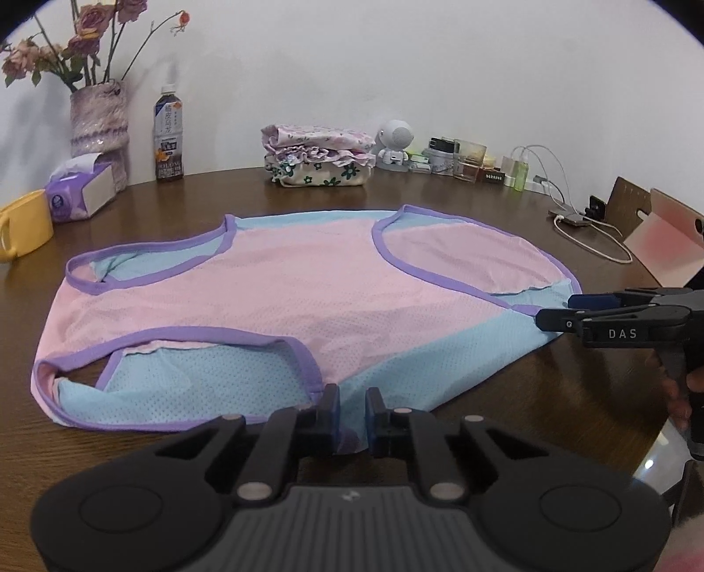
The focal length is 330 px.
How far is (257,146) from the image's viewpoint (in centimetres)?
65.4

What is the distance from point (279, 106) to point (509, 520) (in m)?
0.793

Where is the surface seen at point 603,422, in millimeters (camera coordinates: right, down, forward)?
(176, 72, 171)

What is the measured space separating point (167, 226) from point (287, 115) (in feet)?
1.484

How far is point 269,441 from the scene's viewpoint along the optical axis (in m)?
0.081

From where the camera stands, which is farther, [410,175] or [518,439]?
[410,175]

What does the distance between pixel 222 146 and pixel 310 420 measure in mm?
719

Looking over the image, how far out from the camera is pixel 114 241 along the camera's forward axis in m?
0.319

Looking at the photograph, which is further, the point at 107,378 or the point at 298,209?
the point at 298,209

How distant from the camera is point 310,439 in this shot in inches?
3.86

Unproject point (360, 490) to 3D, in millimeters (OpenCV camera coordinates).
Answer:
(2, 35, 60)

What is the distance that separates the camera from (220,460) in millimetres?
71

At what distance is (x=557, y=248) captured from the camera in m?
0.442

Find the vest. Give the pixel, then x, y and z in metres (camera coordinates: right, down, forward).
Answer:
(281, 299), at (-0.053, -0.015, 0.245)

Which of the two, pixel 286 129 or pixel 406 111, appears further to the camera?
pixel 406 111

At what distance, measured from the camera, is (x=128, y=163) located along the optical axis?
0.537 metres

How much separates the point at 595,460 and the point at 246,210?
0.459m

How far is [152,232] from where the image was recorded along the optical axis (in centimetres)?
34.2
